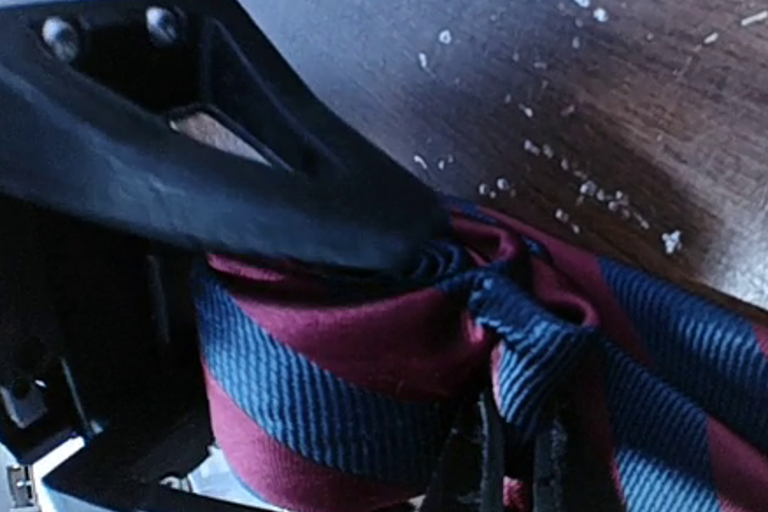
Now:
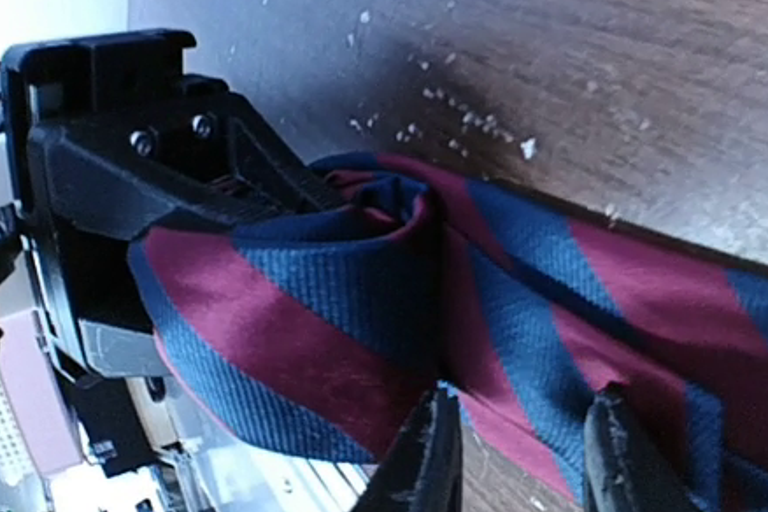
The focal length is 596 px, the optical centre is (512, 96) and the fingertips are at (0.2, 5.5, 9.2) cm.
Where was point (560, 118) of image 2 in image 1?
[724, 213]
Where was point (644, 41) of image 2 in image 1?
out of view
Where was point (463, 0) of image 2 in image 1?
[596, 41]
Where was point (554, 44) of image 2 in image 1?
[728, 122]
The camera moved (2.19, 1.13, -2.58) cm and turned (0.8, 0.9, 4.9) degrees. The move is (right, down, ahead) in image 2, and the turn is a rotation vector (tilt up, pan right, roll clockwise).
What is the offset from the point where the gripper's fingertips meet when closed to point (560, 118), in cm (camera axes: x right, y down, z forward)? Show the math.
Same point in image 1: (724, 213)
Lens distortion: small
Corrected for the turn = (724, 213) rotated by (-0.8, -0.9, -4.9) degrees = (724, 203)
Shift in x = 724 - 560 = 164 px
Pixels from centre = 724 - 512 = 212 px
Depth = (focal length · move right - pixels from centre · move ahead) / shift = (596 · 2.19 - 212 · (-2.58)) / 164 = (1305.24 - (-546.96)) / 164 = 1852.2 / 164 = 11.3 cm
Right of the camera = (x - centre x) · depth / focal length = (560 - 512) · 11.3 / 596 = 0.9 cm
Down from the camera = (y - centre y) · depth / focal length = (118 - 96) · 11.3 / 596 = 0.4 cm
From the fingertips = (right, down, depth) - fingertips = (0.9, 0.4, 11.3) - (0.2, 5.5, 9.2) = (0.7, -5.1, 2.1) cm
Between the fingers? no
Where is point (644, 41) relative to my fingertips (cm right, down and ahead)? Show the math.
Same point in image 1: out of view, so can't triangulate
Depth by eye ≈ 9.2 cm
Right of the camera = (x - centre x) · depth / focal length = (644 - 512) · 9.2 / 596 = 2.0 cm
Down from the camera = (y - centre y) · depth / focal length = (41 - 96) · 9.2 / 596 = -0.8 cm
From the fingertips = (right, down, depth) - fingertips = (2.0, -0.8, 9.2) - (0.2, 5.5, 9.2) = (1.8, -6.3, 0.0) cm
Between the fingers? no
